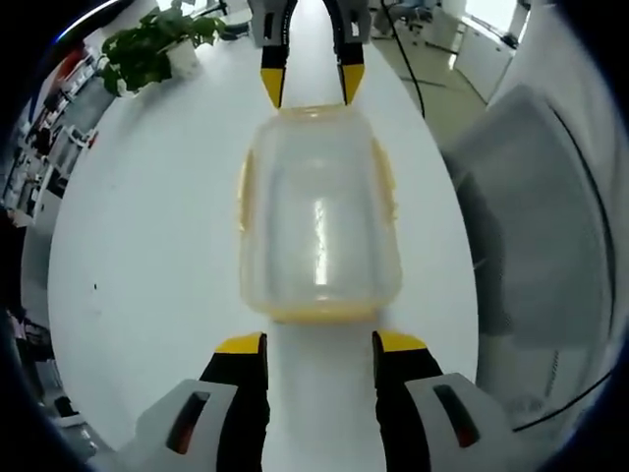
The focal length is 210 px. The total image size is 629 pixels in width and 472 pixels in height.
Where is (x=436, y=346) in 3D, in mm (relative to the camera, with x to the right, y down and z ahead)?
(125, 117, 175)

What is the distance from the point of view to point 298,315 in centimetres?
19.2

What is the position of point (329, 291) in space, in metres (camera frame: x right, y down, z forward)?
(0.010, 0.053, 0.199)

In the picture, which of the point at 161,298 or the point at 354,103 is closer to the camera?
the point at 161,298

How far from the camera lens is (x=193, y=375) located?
0.171 metres

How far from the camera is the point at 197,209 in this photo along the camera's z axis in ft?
0.757

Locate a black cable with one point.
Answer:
[405,59]

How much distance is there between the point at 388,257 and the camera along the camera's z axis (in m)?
0.206

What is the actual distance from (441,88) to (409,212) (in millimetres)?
2175

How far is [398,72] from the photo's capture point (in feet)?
4.742

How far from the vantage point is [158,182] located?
9.84 inches

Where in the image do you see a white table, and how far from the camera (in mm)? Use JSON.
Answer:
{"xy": [147, 247], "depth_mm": 219}

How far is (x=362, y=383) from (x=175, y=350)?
0.716 ft

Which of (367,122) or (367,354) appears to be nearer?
(367,354)

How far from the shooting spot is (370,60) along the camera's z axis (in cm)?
32.7

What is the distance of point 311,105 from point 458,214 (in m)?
0.260

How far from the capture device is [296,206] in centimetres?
22.6

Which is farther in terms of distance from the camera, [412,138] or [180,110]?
[180,110]

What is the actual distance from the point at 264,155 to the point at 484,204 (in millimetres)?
300
